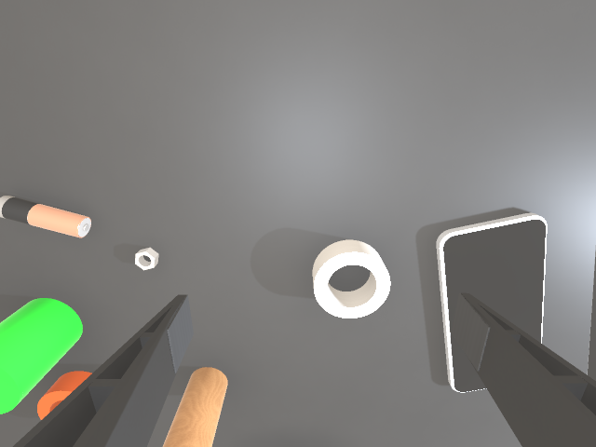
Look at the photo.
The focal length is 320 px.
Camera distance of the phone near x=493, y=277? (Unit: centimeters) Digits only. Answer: 21.5
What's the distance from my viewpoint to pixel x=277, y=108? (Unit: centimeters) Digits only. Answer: 18.5
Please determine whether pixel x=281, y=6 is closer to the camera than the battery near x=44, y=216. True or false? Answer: true
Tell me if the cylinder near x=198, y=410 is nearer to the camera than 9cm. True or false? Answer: false
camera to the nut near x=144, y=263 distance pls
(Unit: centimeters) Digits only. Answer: 21.8
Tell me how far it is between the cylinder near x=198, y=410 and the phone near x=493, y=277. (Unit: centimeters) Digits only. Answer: 22.1
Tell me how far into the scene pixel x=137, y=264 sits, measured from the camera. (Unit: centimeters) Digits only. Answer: 21.4
